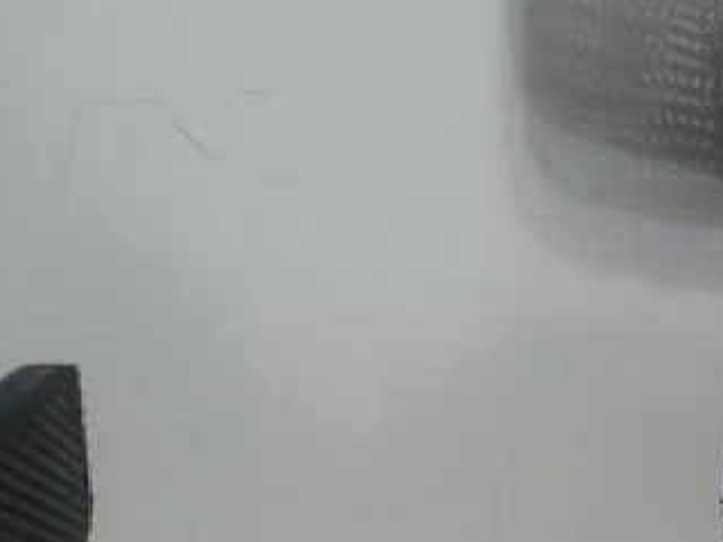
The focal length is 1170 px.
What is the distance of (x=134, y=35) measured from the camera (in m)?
0.47

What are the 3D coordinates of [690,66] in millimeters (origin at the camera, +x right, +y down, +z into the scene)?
(136, -84, 471)

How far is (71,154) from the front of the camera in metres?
0.44

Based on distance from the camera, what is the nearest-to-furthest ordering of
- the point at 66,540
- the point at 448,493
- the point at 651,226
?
the point at 66,540, the point at 448,493, the point at 651,226

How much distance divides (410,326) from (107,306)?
0.336 feet

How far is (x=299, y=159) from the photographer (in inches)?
17.26

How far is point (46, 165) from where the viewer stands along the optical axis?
0.43m

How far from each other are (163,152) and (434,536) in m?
0.17

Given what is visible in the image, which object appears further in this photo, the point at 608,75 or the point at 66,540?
the point at 608,75

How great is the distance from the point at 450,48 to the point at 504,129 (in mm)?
47

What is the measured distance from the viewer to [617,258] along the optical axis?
0.42 metres

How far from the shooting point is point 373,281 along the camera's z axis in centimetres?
41.0

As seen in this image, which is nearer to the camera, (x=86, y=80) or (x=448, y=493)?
(x=448, y=493)

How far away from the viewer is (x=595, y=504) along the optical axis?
36.7cm

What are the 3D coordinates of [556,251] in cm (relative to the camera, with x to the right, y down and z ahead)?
(7.1, -0.7, 41.9)

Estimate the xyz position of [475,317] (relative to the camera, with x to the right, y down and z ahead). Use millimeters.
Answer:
(39, 16, 403)

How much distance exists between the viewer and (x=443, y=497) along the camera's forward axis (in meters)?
0.37

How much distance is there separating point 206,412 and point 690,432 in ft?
0.51

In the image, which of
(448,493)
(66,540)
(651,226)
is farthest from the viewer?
(651,226)

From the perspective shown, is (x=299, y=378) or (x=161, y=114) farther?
(x=161, y=114)

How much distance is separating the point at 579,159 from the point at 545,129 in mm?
19

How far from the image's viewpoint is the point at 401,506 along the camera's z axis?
1.199 ft

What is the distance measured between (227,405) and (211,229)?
7.0cm
